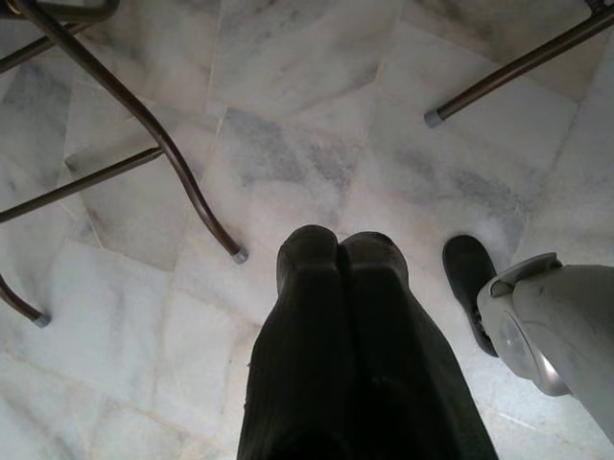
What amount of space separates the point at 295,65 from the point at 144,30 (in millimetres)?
327

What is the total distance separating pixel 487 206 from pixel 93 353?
78.9cm

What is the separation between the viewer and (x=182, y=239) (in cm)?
74.2

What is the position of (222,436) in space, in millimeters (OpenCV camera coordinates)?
(-164, 387, 733)

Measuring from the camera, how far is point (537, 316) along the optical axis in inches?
10.64

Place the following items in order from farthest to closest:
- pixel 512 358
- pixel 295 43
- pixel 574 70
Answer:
pixel 295 43 > pixel 574 70 > pixel 512 358

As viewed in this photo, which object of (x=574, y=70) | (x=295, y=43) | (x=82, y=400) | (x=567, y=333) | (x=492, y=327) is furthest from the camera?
(x=82, y=400)

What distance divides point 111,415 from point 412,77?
84.9 centimetres

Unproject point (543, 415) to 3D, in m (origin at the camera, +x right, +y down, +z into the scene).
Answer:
(0.366, 0.295, 0.622)

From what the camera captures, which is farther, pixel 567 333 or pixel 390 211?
pixel 390 211

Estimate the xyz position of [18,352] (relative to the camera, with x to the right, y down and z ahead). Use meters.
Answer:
(-0.616, 0.263, 0.837)

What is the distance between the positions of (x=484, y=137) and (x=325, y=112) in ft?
0.86

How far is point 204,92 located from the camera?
0.74 metres

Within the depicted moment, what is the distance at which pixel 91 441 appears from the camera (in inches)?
31.48

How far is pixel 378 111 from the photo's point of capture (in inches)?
26.21

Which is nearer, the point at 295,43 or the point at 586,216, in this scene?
the point at 586,216

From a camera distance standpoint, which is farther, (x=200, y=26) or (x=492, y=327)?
(x=200, y=26)

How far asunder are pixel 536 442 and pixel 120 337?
2.480 ft

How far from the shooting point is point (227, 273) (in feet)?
2.37

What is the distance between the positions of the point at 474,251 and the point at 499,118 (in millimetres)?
216

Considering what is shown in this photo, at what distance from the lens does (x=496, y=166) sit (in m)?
0.63

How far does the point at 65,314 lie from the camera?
0.81 m

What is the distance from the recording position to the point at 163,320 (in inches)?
29.72
